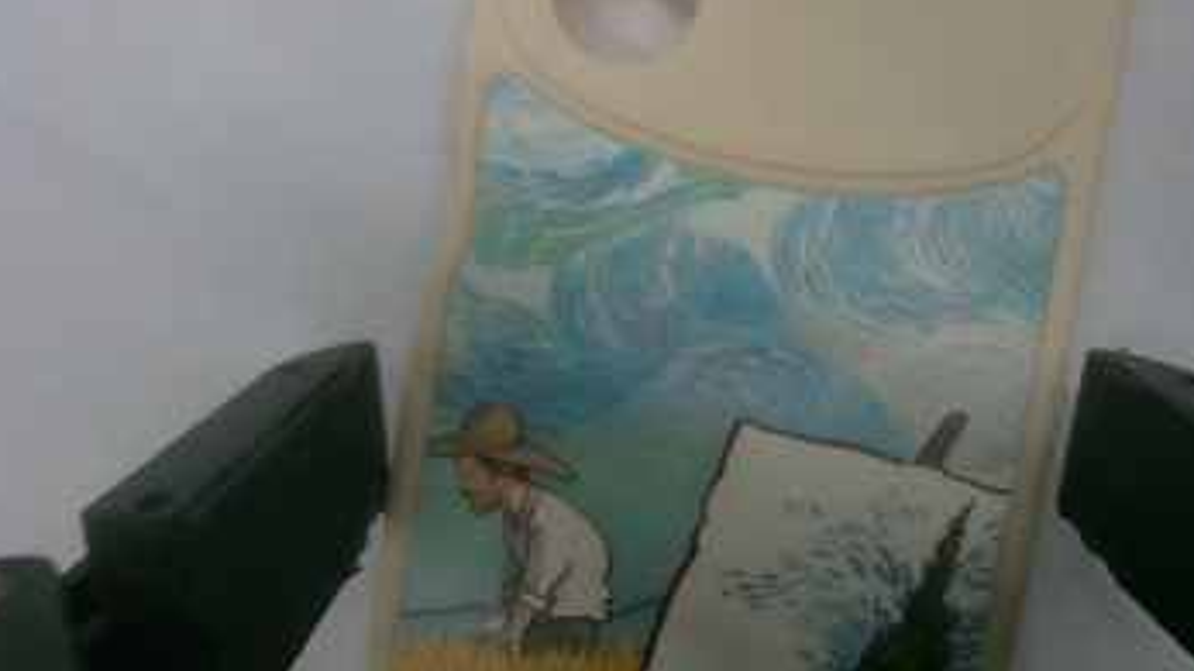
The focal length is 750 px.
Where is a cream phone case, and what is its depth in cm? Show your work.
Position in the image: (741, 345)
Edge pixels: (450, 265), (1061, 368)
Apparent size = sqrt((1061 - 450)^2 + (368 - 265)^2) = 620 px
Actual size: about 7.2 cm
Distance = focal length * actual size / apparent size = 750 * 7.2 / 620 = 8.7 cm
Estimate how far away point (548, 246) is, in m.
0.082
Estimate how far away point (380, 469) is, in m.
0.084
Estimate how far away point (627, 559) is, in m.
0.093
